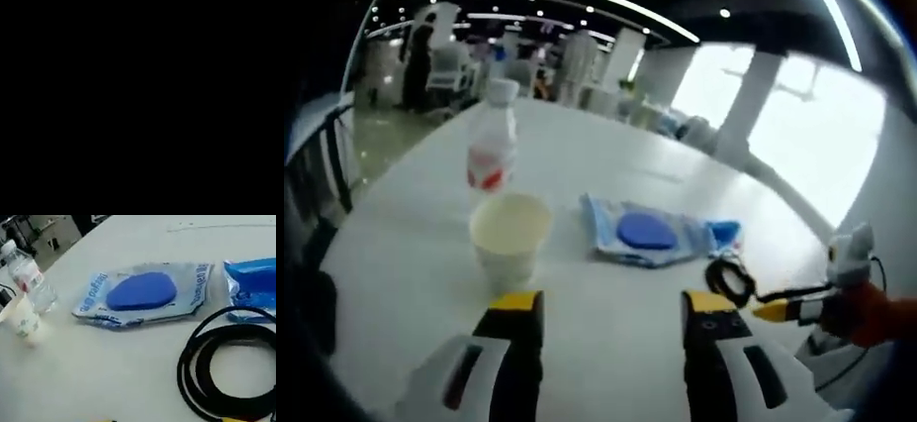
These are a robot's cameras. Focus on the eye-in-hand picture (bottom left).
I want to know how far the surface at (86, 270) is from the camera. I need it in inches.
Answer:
18.8 inches
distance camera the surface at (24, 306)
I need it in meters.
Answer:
0.295 meters
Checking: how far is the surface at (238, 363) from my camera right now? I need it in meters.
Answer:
0.162 meters
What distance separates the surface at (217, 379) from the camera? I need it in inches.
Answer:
6.3 inches
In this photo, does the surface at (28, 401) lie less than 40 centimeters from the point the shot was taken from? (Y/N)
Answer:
Y
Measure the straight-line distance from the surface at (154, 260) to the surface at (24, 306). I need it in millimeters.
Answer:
248 millimeters
